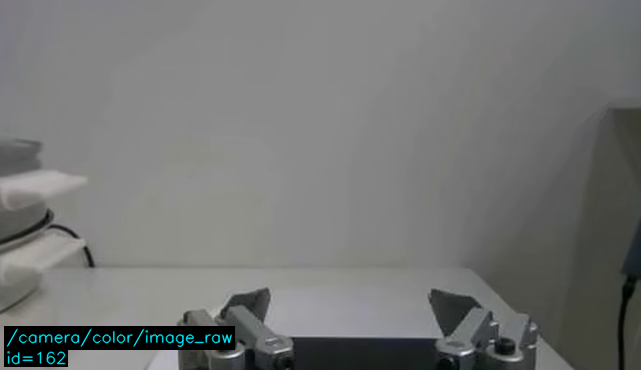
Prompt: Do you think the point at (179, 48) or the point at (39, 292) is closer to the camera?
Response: the point at (39, 292)

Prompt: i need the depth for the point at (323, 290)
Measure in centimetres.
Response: 58.4 cm

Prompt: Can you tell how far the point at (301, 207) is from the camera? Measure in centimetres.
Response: 66.5 cm

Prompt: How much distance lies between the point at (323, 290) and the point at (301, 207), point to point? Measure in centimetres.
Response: 14.2 cm

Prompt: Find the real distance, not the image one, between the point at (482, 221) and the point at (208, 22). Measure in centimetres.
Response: 52.5 cm

